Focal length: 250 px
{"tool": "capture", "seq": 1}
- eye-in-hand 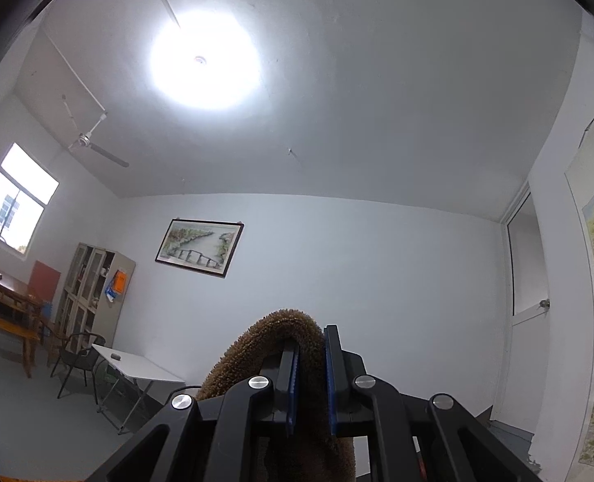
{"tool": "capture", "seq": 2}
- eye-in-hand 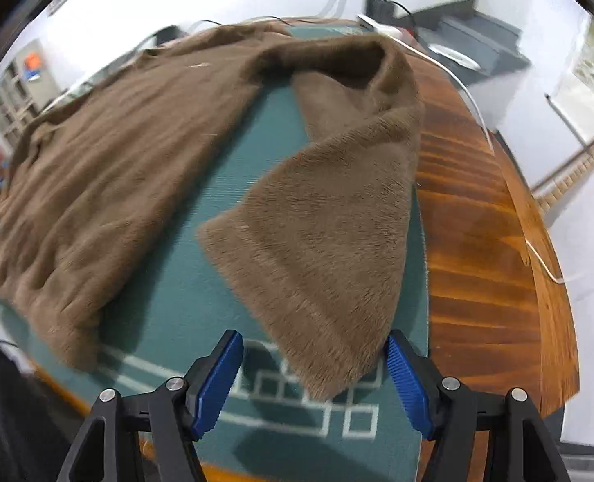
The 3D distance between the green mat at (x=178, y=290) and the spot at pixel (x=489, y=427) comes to 0.16 meters.
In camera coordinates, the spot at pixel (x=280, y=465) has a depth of 0.08 meters.
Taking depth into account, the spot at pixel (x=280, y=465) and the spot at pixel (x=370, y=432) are 0.05 meters apart.
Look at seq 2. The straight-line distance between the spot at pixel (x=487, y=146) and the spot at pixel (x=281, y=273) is 0.25 meters.
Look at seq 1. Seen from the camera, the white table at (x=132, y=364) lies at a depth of 1.83 meters.
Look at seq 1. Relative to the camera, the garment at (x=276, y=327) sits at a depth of 0.10 meters.
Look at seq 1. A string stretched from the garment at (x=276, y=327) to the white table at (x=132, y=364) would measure 2.60 meters.
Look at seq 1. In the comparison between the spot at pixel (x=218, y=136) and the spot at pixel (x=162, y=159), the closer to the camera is the spot at pixel (x=218, y=136).
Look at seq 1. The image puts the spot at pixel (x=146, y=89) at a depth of 1.68 meters.
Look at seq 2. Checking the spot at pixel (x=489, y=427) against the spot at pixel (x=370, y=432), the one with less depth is the spot at pixel (x=489, y=427).
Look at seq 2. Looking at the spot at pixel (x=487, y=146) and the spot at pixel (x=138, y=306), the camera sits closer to the spot at pixel (x=138, y=306).
